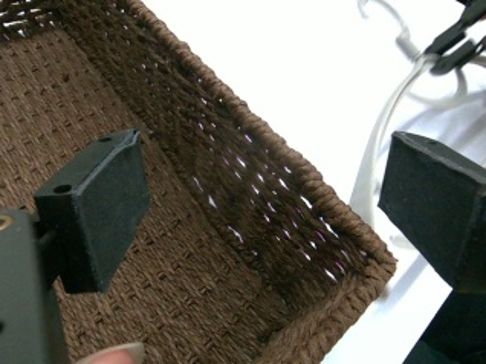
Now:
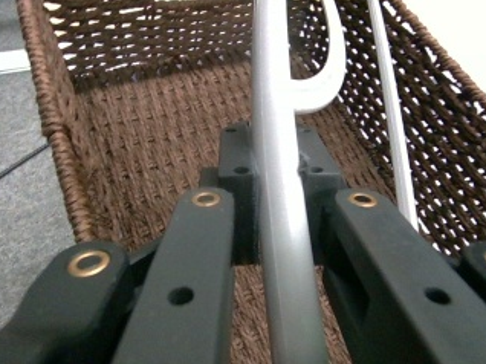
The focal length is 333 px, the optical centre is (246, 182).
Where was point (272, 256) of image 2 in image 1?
moved
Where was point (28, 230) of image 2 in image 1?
out of view
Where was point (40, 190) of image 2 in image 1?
out of view
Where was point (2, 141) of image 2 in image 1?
out of view
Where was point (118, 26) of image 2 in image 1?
out of view
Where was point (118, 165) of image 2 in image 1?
out of view
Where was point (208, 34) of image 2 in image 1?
out of view
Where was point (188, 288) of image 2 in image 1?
on the gripper
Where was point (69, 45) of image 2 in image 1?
out of view
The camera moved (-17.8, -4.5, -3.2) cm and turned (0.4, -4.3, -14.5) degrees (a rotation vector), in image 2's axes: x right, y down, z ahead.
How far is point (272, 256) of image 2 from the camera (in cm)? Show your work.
In image 1: it moved, so can't triangulate
Depth ≈ 8.1 cm
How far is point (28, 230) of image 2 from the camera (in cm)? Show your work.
In image 1: out of view, so can't triangulate
Depth ≈ 83.9 cm
